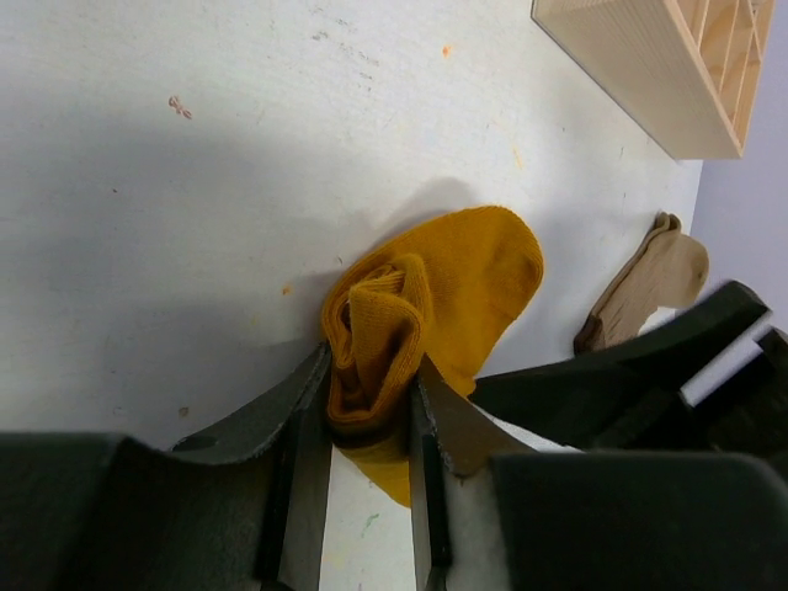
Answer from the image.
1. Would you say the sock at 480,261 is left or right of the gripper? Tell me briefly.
Right, that's it.
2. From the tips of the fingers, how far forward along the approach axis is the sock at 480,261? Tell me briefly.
About 3.8 cm, forward only.
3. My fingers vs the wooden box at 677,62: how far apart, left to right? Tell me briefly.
14.8 cm right or so.
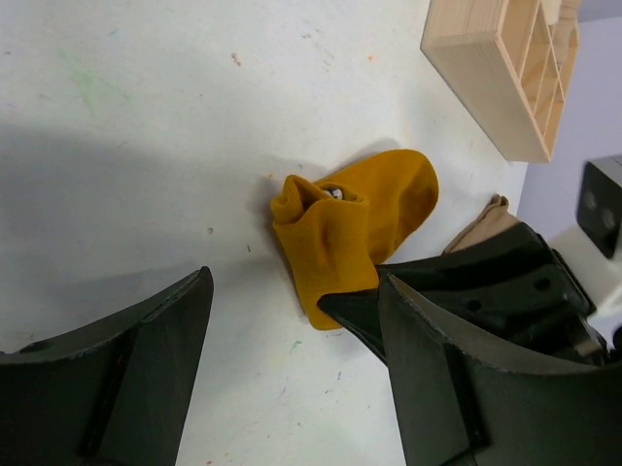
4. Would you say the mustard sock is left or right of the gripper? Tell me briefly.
Right, that's it.
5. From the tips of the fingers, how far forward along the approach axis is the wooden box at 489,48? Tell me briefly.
About 18.6 cm, forward only.
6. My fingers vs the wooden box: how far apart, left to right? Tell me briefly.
12.8 cm right or so.
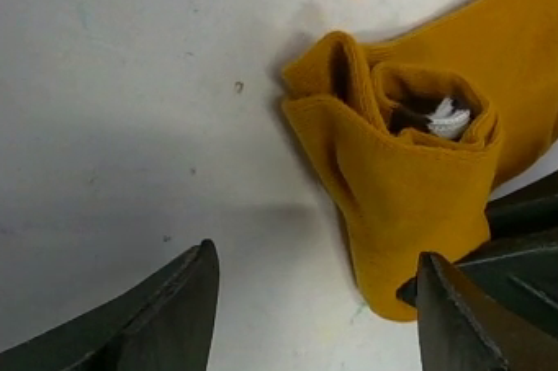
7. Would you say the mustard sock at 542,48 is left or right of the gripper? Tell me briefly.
Right, that's it.
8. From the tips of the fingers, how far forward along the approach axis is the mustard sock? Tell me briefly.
About 10.5 cm, forward only.
